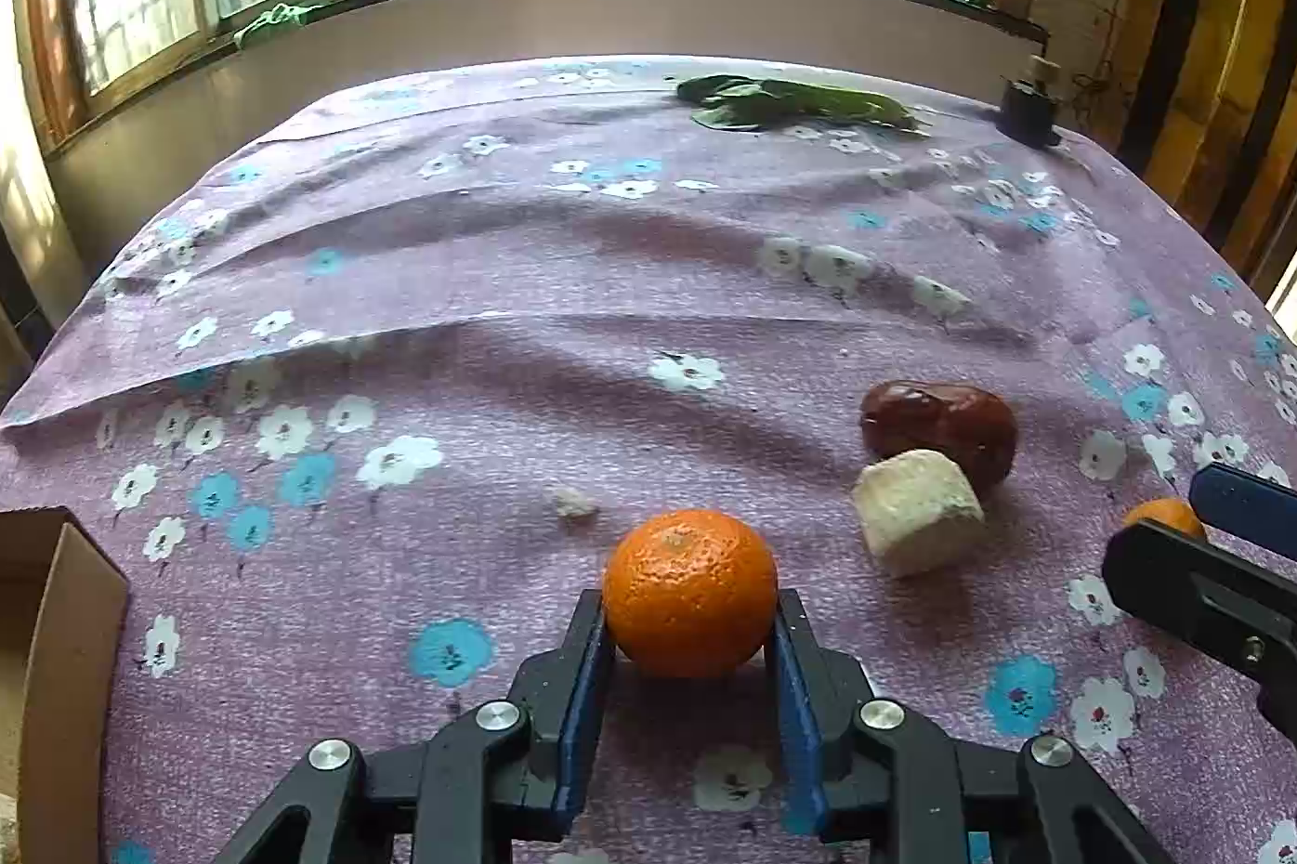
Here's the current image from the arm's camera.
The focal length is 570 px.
the location of the small orange tangerine seen at (691,578) relative to the dark red date seen at (936,428), in camera left/right, up/down, forward/back: 6.7 centimeters left, 3.0 centimeters down and 4.1 centimeters back
From the small orange tangerine seen at (691,578), the spot where the pale rough block seen at (920,511) is lies, in the camera's frame, 5.3 centimeters right, 1.0 centimeters up and 2.2 centimeters forward.
